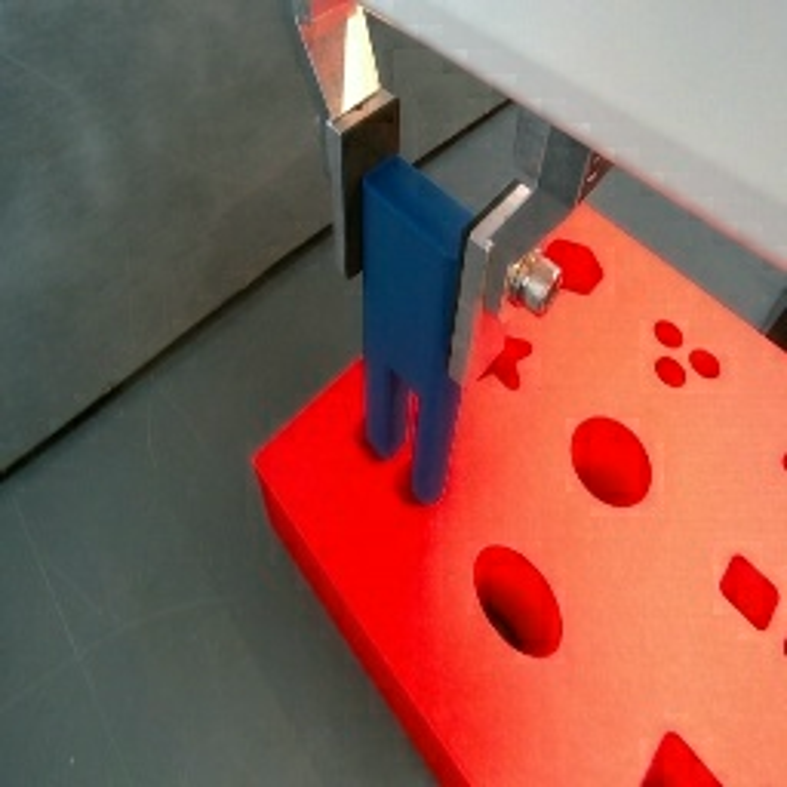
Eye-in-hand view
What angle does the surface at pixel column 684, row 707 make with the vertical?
About 90°.
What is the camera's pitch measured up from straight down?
About 37°.
